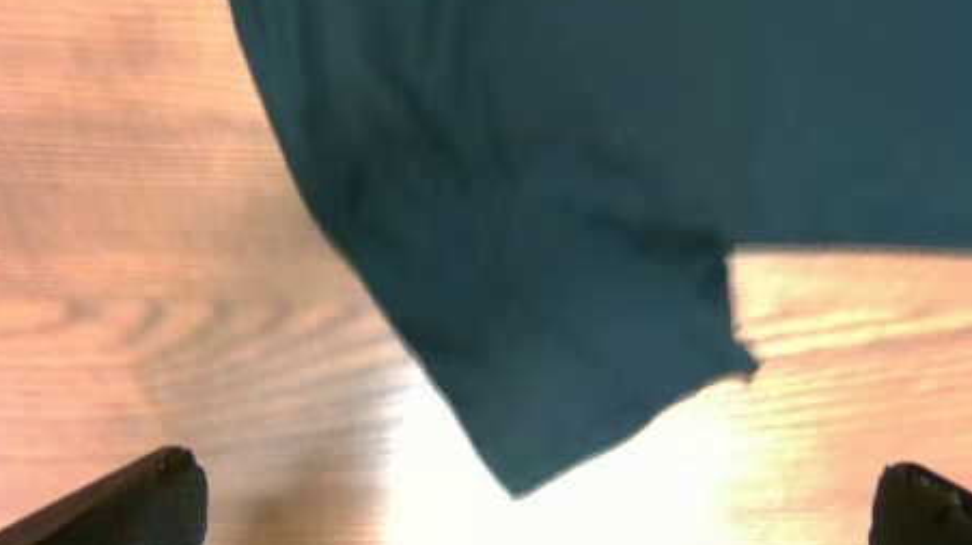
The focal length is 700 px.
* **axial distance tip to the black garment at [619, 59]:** 10 inches
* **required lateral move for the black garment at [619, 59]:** right
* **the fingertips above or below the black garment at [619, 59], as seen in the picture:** below
